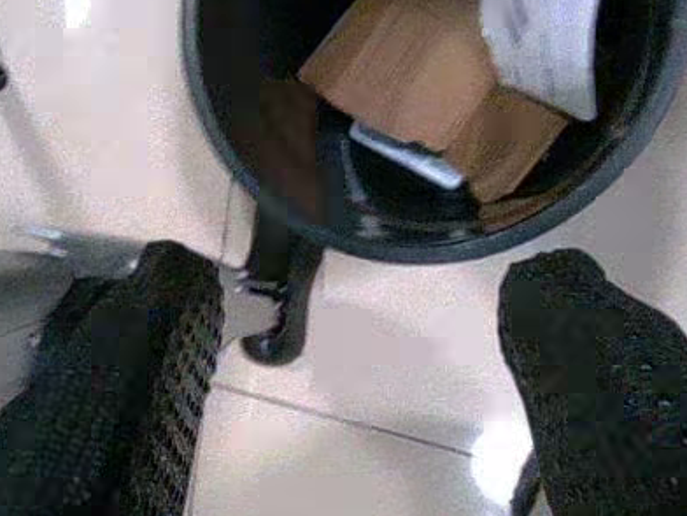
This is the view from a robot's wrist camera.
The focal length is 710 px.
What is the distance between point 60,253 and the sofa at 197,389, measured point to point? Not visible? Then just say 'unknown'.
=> unknown
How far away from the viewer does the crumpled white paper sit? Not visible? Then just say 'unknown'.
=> About 464 millimetres
